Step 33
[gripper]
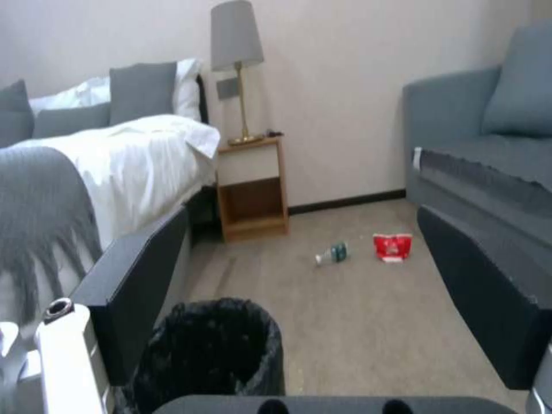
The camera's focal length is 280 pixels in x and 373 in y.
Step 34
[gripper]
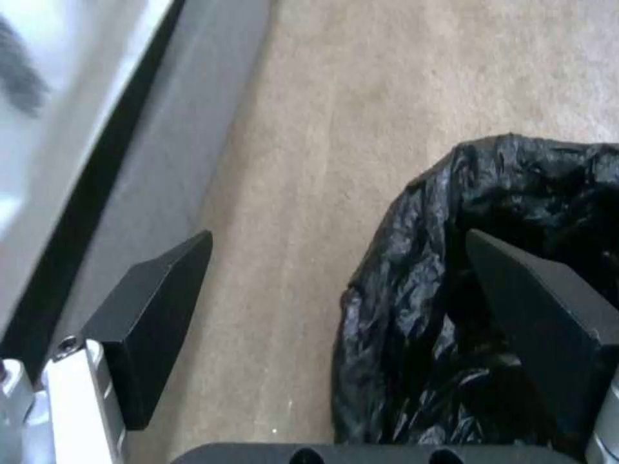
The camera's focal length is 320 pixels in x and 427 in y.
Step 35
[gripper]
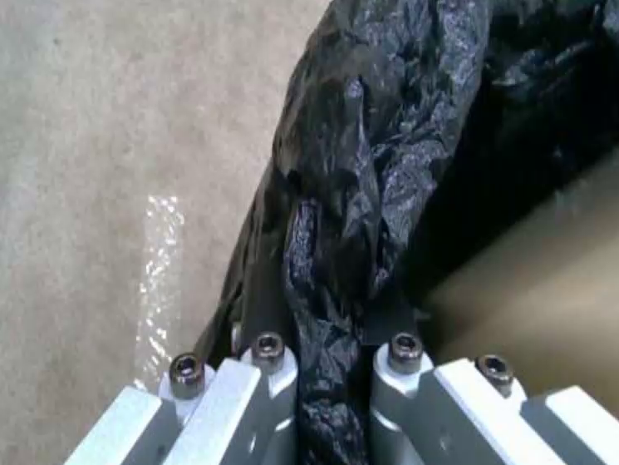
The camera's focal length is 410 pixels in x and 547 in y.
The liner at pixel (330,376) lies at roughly 93 mm from the camera.
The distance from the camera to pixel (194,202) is 470 mm.
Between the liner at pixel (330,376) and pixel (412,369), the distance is 18 mm.
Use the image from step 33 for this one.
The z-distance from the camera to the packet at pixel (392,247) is 1237 mm.
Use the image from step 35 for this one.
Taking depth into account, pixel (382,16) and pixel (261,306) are 75 mm apart.
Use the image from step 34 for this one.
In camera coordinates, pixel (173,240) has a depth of 452 mm.
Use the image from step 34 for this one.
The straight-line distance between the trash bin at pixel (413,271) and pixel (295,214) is 337 mm.
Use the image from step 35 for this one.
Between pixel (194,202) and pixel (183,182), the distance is 23 mm.
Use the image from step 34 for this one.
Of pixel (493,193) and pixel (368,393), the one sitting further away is pixel (493,193).
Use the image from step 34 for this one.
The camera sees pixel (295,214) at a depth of 509 mm.
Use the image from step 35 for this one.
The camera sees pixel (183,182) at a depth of 474 mm.
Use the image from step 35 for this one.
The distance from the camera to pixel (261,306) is 104 mm.
